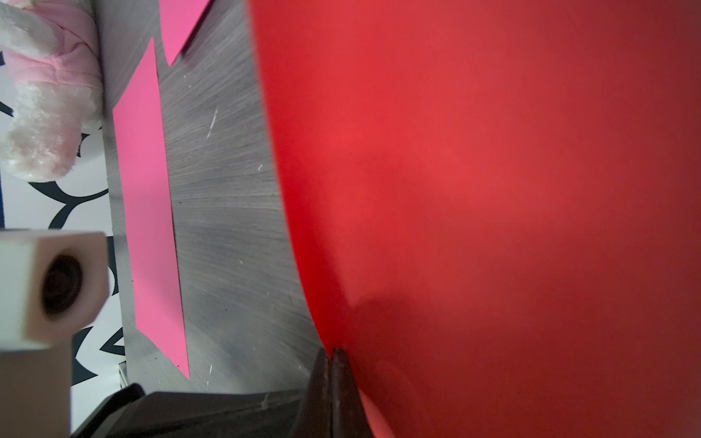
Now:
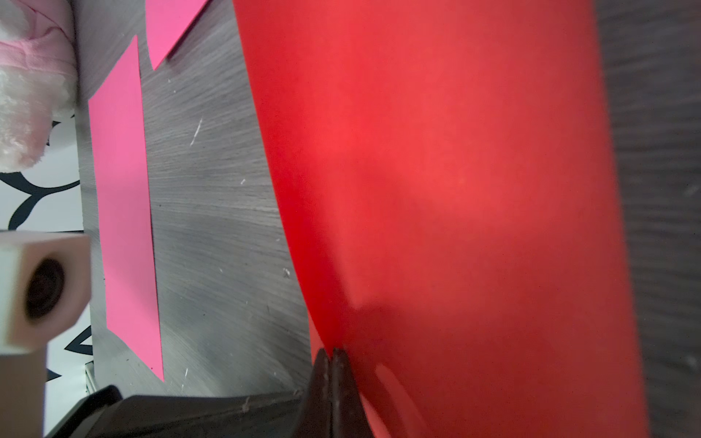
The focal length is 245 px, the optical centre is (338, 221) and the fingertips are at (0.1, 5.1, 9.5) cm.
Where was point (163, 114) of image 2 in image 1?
[180, 110]
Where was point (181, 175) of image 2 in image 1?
[199, 170]
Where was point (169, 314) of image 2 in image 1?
[193, 311]
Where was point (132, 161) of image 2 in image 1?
[154, 162]
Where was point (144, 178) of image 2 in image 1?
[165, 177]
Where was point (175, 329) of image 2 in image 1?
[199, 326]
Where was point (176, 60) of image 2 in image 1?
[191, 54]
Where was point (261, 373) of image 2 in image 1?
[285, 367]
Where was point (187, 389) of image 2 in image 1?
[212, 386]
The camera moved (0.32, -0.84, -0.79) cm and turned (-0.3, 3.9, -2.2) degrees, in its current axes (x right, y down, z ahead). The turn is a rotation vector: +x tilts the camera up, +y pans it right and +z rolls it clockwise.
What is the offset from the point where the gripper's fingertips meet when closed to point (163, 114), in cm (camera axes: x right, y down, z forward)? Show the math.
Same point in image 1: (180, 110)
Lens distortion: small, but non-square pixels can throw off triangulation
Depth by eye ≈ 18.7 cm
Right of the camera ≈ -13.3 cm
Down from the camera ≈ -7.6 cm
From the fingertips = (right, down, depth) - fingertips = (-13.3, -7.6, 18.7) - (0.1, 5.1, 9.5) = (-13.4, -12.7, 9.2) cm
Between the fingers? no
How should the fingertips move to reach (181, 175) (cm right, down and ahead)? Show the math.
Same point in image 1: (199, 170)
Lens distortion: small
Corrected for the turn = (199, 170) rotated by (0.3, -3.9, 2.2) degrees = (178, 161)
Shift in y = 161 - 175 = -14 px
Pixels from centre = 161 - 221 = -60 px
Depth = (focal length · move down - pixels from centre · move ahead) / shift = (245 · (-0.84) - (-60) · (-0.79)) / (-14) = (-205.8 - 47.4) / (-14) = -253.2 / (-14) = 18.1 cm
Right of the camera ≈ -11.5 cm
Down from the camera ≈ -3.1 cm
From the fingertips = (right, down, depth) - fingertips = (-11.5, -3.1, 18.1) - (0.1, 5.1, 9.5) = (-11.6, -8.2, 8.6) cm
Between the fingers? no
